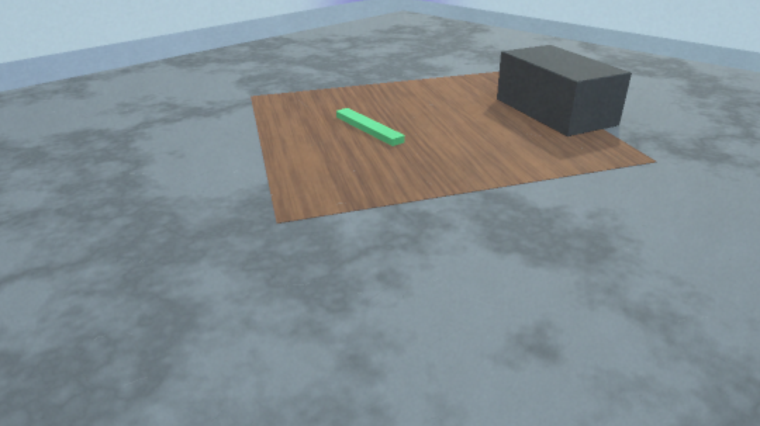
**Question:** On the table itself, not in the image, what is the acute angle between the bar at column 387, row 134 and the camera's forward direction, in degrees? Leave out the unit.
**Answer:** 35

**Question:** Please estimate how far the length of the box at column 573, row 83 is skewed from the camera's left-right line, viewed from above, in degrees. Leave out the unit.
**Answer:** 67

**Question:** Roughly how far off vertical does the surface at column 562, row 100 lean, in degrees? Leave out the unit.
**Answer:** 0

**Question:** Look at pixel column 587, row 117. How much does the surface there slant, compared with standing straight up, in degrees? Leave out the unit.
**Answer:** 0

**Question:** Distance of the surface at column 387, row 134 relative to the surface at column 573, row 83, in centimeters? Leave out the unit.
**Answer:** 18.1

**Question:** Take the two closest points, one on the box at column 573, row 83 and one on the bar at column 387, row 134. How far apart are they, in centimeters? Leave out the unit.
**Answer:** 14.9

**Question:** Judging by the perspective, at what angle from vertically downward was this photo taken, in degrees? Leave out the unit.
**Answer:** 60

